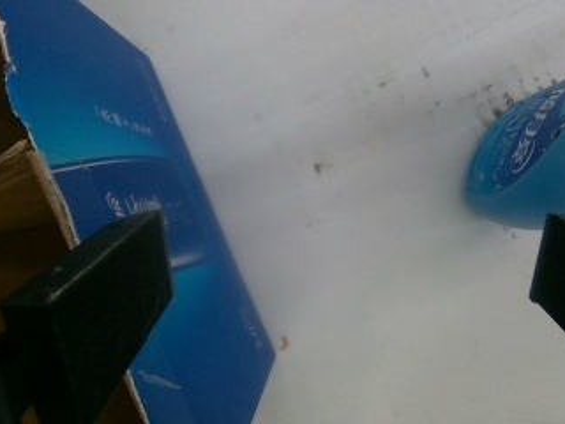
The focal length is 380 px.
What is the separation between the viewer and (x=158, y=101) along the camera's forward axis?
26.8cm

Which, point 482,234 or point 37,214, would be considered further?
point 482,234

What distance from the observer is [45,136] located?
0.137 m

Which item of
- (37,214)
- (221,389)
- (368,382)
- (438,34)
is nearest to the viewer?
(221,389)

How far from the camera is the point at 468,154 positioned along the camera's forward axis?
267 mm

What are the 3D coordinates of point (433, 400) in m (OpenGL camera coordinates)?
(0.115, -0.143, -0.282)

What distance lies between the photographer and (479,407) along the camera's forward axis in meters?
0.278

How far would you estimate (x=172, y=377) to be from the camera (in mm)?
158

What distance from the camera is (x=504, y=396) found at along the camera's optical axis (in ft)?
0.904

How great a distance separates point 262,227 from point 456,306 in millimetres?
156

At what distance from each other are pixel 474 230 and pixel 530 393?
13.2 cm

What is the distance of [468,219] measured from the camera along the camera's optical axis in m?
0.270

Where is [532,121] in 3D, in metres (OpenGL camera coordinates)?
(0.136, 0.050, -0.198)

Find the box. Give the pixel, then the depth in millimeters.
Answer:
(142, 177), 198 millimeters

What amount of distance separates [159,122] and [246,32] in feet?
0.308

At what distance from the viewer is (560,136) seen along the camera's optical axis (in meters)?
0.163

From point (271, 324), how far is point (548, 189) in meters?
0.206
